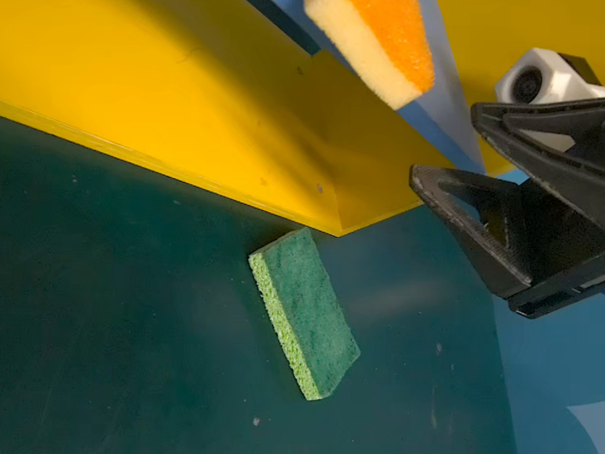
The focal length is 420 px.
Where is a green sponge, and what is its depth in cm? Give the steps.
Pixel: (319, 345)
Endpoints: (276, 240), (336, 386)
Span in pixels = √((336 − 276)² + (386 − 240)²) = 158 px
Actual span ≈ 11.4 cm
Distance from the camera = focal length × actual span / span in pixels = 420 × 11.4 / 158 = 30.3 cm
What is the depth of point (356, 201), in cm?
40.9
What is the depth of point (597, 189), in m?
0.165
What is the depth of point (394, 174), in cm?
38.5
